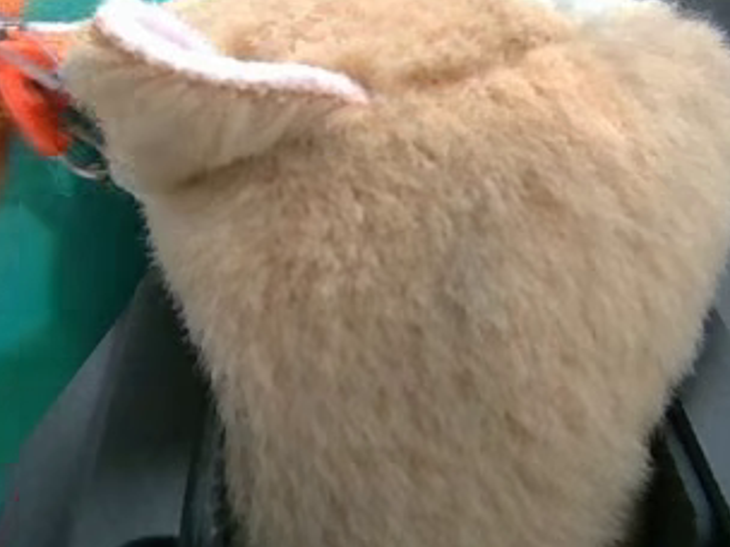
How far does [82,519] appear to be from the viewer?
5.9 cm

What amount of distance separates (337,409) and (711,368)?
0.093 ft

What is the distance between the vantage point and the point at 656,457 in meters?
0.067

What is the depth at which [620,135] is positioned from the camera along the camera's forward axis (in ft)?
0.212

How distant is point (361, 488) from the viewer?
0.209 feet

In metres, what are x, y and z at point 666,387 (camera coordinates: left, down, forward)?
(-0.021, 0.008, 0.067)

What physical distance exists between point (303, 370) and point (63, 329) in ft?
0.140

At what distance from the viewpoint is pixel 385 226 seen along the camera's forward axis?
2.40 inches

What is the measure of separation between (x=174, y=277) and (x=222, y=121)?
0.043 feet

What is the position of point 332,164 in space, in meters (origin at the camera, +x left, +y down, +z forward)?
(0.002, -0.007, 0.062)

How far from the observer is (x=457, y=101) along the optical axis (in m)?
0.064

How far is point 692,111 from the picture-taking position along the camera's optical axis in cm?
6.9

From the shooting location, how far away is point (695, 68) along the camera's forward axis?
7.1cm

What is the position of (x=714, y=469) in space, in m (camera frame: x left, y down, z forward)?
(-0.022, 0.012, 0.062)

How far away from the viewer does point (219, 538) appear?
65 millimetres

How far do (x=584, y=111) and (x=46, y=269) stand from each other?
0.057 meters

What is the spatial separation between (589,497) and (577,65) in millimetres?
30
